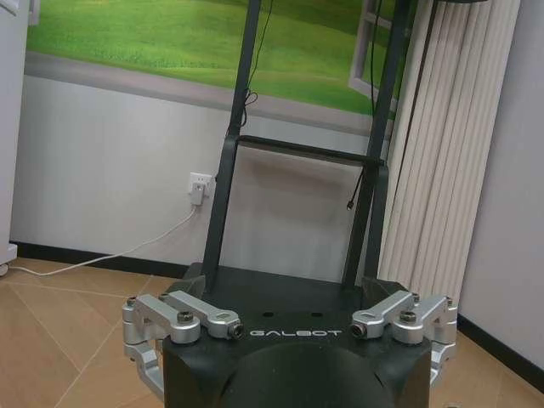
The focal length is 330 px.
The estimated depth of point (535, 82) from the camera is one hundred thirteen centimetres.
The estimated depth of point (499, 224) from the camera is one hundred nineteen centimetres.
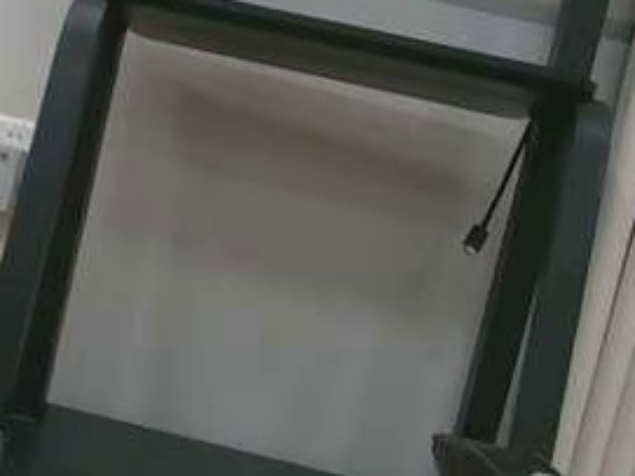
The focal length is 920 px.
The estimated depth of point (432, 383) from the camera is one hundred twenty-three centimetres.
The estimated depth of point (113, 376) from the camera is one hundred eighteen centimetres.
